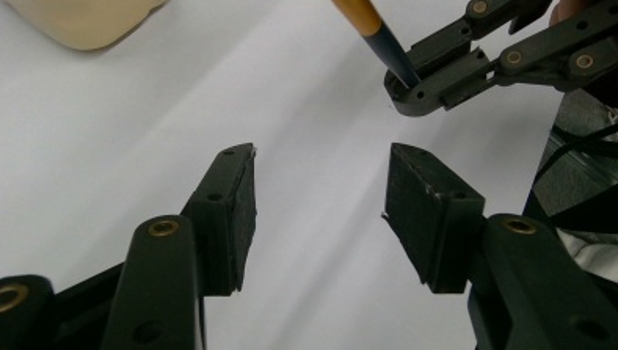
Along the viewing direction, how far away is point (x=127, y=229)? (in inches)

7 in

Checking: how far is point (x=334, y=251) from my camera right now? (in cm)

20 cm

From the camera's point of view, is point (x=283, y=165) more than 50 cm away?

no

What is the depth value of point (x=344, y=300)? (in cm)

19 cm

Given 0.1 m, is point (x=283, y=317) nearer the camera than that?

no

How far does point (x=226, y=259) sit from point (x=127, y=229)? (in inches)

5 in

